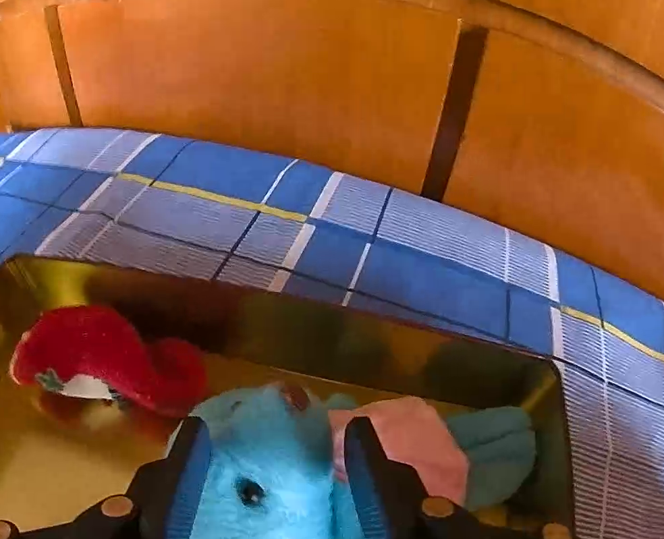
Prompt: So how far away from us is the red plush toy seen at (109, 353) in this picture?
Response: Approx. 0.156 m

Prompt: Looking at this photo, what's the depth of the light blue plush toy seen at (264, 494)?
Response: Approx. 0.108 m

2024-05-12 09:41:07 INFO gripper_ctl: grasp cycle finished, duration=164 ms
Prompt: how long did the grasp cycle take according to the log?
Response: the grasp cycle took 164 ms.

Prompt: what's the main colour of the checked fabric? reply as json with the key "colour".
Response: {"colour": "blue"}

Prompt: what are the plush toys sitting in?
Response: a shiny gold tray

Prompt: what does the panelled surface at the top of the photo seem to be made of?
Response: it looks like it's made of wood.

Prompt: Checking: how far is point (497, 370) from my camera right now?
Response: Approx. 0.169 m

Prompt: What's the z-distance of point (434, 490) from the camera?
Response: Approx. 0.135 m

